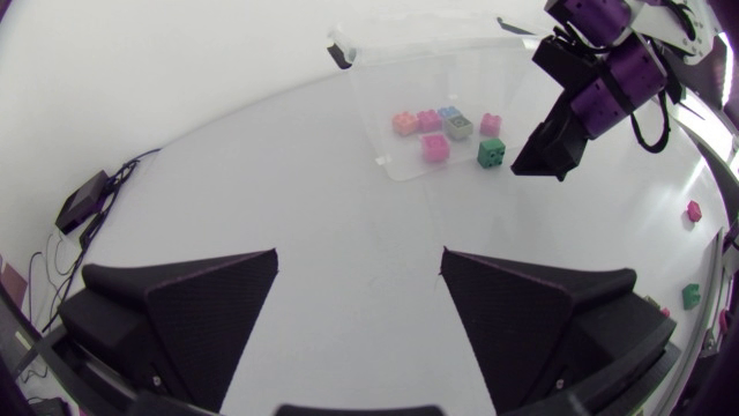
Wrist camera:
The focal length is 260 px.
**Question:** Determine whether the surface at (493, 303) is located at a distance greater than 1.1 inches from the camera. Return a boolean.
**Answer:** true

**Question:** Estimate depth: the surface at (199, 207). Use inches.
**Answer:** 14.1 inches

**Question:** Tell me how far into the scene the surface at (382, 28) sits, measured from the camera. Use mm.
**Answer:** 337 millimetres

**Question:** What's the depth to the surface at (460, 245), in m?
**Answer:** 0.253 metres

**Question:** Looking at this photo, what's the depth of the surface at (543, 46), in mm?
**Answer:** 164 millimetres

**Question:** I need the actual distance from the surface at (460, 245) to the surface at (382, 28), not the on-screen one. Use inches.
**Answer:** 12.5 inches

